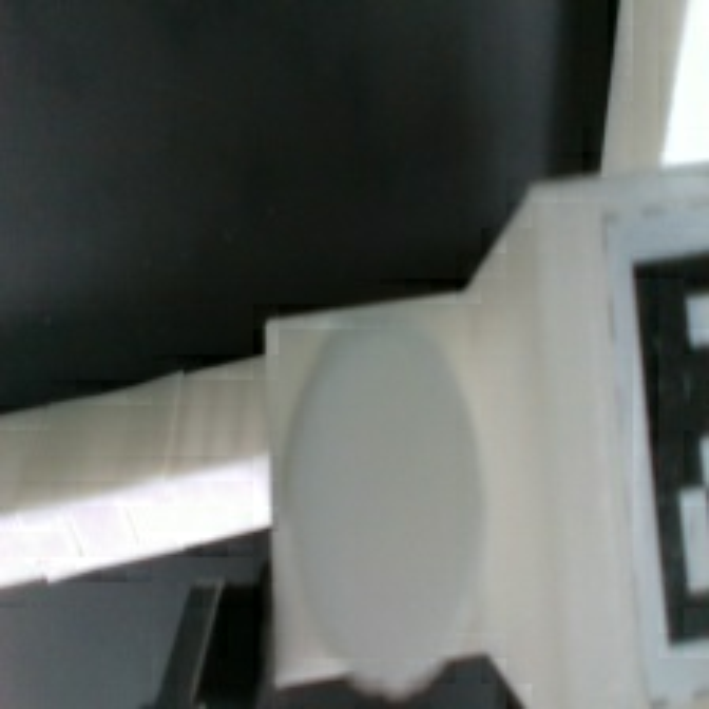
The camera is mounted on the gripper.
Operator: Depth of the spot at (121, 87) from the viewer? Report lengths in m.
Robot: Approximately 0.150m
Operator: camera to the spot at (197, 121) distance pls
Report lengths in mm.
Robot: Approximately 155mm
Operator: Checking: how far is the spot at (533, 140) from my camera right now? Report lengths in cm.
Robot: Approximately 16.5cm
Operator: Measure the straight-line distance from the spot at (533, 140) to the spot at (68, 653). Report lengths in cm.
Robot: Approximately 25.0cm
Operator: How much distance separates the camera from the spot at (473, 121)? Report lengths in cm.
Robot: Approximately 16.1cm
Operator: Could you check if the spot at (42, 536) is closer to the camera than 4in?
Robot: Nope
